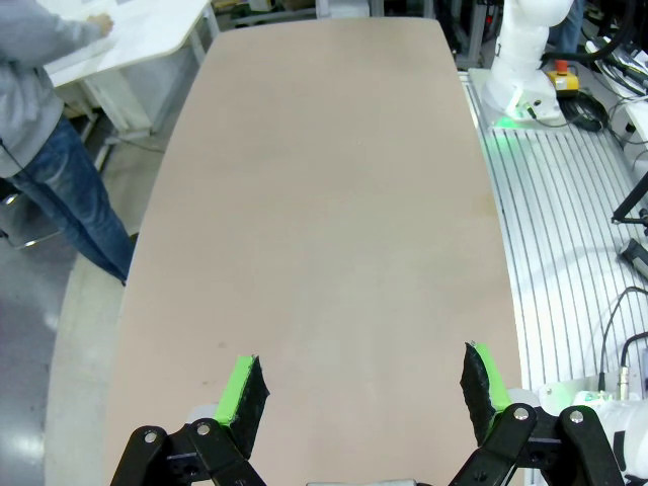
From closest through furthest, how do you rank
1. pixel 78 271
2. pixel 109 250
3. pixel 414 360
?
1. pixel 414 360
2. pixel 109 250
3. pixel 78 271

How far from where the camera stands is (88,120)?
216.0 cm

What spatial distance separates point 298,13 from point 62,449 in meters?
2.795

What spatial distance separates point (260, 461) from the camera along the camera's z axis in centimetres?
41.9

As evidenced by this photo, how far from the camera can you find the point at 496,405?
95mm

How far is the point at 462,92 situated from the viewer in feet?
2.189

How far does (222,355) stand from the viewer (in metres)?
0.484

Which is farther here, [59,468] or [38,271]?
[38,271]

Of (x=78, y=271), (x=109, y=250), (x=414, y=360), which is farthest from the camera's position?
(x=78, y=271)

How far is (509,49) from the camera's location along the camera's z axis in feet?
2.133

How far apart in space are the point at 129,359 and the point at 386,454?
1.303 ft

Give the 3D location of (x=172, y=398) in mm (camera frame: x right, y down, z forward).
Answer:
(-226, 194, 461)

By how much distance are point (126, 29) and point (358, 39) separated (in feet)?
2.994

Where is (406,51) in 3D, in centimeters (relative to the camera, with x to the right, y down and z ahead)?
(17.2, -48.8, 74.2)

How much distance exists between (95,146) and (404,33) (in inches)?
88.90

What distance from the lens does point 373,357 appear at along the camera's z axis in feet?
1.530

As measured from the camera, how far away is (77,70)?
3.059 ft

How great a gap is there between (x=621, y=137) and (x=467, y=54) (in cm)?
148.8

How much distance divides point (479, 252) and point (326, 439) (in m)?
0.341

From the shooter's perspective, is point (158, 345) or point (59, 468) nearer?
point (158, 345)

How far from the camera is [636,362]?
50.5cm

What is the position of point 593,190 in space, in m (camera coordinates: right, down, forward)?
(0.612, -0.166, 0.696)

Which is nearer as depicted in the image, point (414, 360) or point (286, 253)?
point (414, 360)
